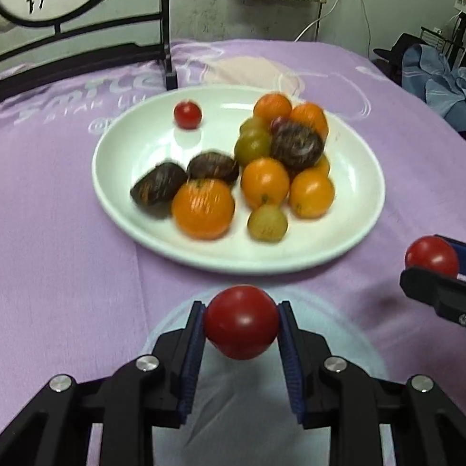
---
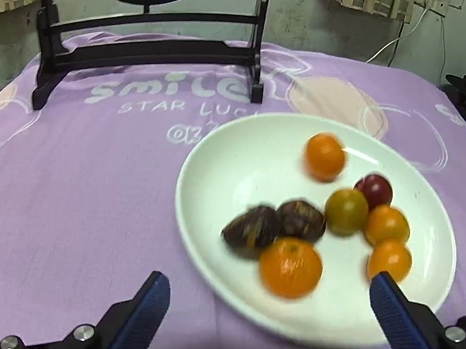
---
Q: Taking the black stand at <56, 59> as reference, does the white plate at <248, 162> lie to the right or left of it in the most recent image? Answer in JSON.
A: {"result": "right"}
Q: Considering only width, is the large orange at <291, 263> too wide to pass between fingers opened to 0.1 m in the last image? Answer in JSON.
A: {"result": false}
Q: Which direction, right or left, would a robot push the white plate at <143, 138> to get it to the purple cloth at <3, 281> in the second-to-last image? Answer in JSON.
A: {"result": "left"}
